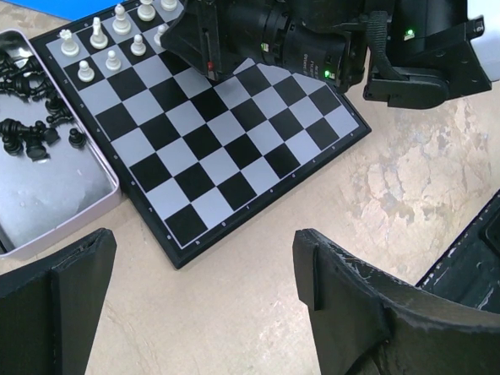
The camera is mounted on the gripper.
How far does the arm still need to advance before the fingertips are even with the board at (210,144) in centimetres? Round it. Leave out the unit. 20
